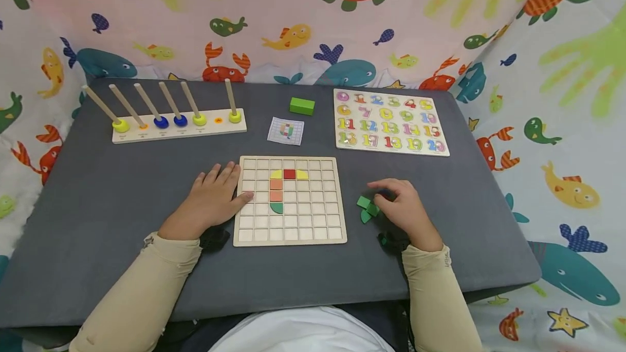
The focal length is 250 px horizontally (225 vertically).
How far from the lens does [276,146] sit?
604mm

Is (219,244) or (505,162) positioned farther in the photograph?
(505,162)

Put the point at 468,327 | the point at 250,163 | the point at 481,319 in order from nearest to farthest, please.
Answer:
the point at 468,327 < the point at 250,163 < the point at 481,319

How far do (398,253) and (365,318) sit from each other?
0.550 ft

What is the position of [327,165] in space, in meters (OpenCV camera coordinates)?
(0.034, -0.028, 0.587)

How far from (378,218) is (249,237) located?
27.3 cm

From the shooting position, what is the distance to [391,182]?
1.690 feet

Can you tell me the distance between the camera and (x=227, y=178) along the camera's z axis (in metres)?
0.517

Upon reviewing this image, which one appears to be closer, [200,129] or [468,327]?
[468,327]

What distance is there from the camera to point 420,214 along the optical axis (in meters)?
0.465

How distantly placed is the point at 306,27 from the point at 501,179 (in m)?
0.624

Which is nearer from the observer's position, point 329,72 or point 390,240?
point 390,240

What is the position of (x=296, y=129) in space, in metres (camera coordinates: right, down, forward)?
(-0.042, -0.133, 0.637)

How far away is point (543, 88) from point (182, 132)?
804 mm

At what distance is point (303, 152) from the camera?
599mm

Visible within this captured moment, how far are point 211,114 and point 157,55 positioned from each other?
0.201 m

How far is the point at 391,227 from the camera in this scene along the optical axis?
0.523 m

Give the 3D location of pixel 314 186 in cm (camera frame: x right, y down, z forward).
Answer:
(0.3, 2.6, 55.5)

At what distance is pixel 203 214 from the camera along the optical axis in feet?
1.322

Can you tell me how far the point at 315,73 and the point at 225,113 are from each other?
28.1 cm

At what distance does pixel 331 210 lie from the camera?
533mm

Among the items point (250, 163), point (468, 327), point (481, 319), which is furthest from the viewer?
point (481, 319)

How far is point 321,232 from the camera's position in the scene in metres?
0.504
